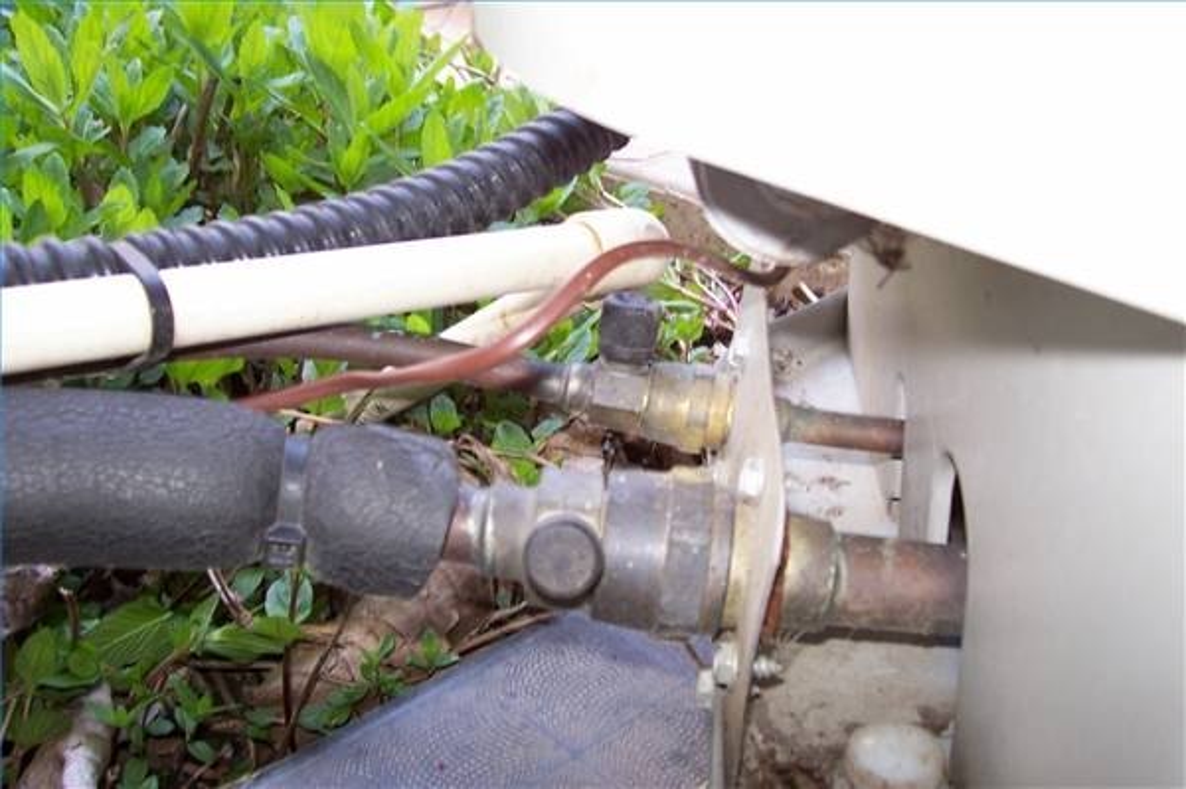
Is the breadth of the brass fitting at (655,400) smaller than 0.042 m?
yes
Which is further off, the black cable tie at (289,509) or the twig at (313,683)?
I'd go with the twig.
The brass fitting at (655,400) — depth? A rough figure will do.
Somewhere near 17 in.
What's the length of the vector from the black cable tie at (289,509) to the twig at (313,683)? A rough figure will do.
Somewhere around 7 in.
